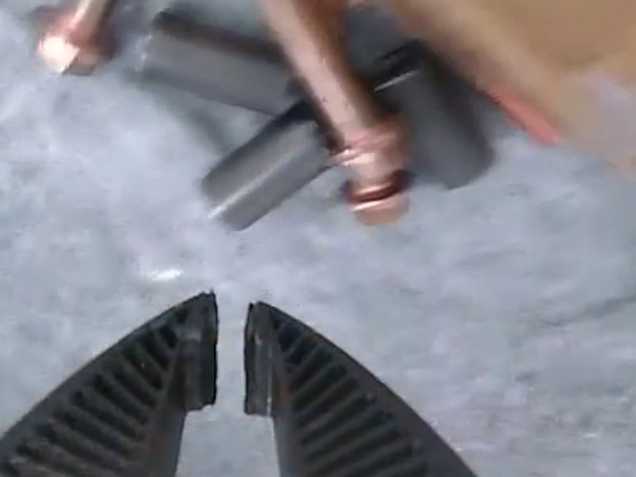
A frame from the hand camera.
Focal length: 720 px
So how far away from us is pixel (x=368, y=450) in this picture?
9.6 centimeters.
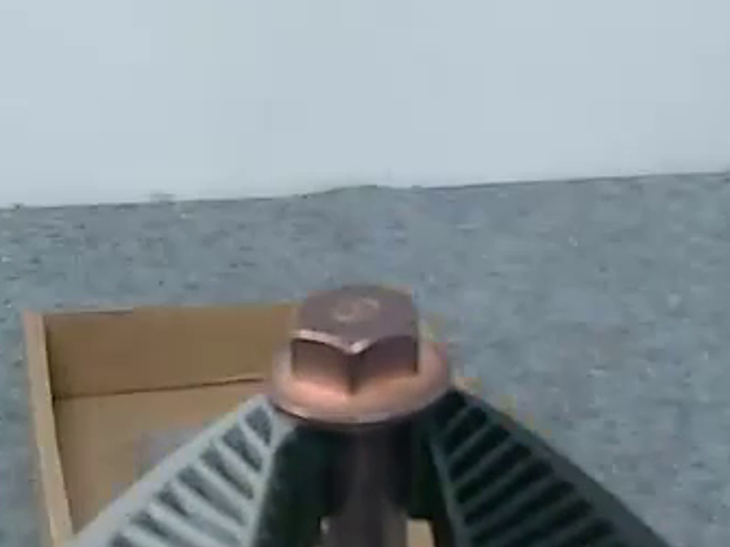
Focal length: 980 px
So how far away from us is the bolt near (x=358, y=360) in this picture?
10.2 centimeters.
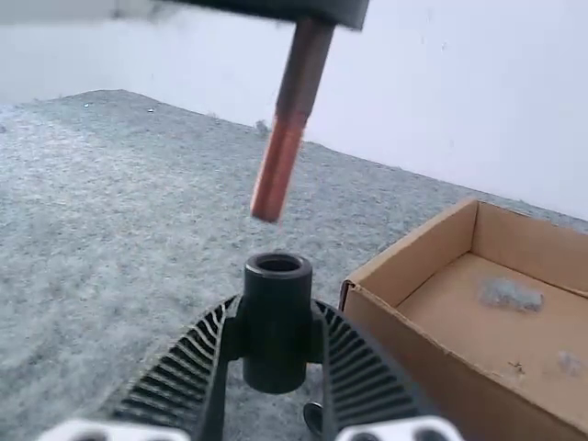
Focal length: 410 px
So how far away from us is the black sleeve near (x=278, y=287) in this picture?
10.5 centimeters.
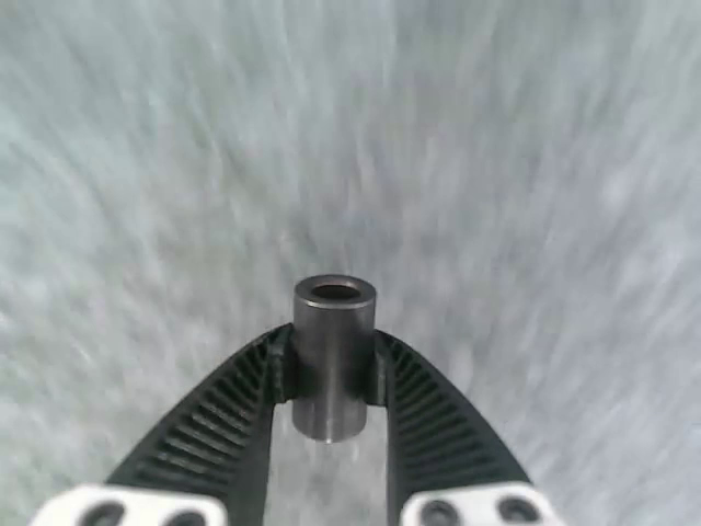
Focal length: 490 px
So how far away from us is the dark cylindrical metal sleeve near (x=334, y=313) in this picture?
10.4 centimeters.
